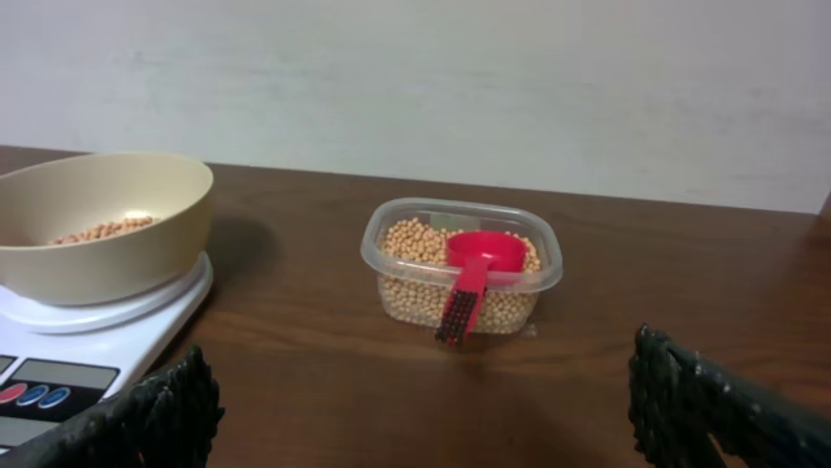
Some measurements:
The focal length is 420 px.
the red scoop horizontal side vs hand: right
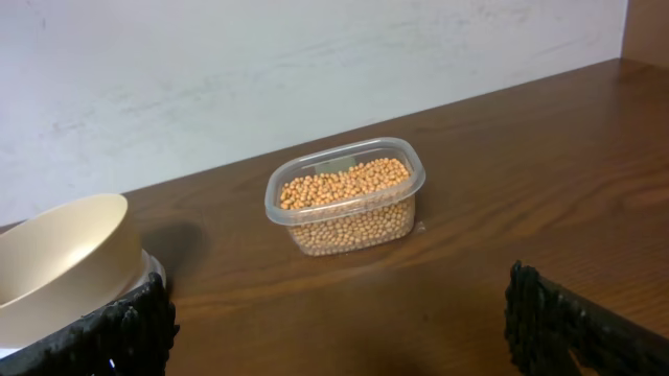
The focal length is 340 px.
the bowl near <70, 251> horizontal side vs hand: left
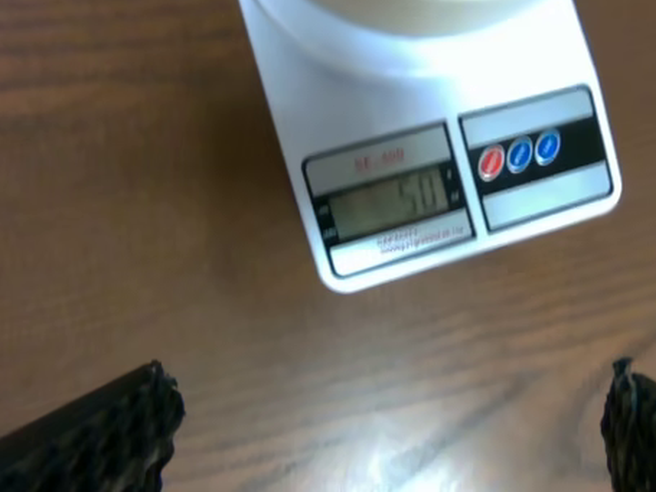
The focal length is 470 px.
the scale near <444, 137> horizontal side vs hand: right
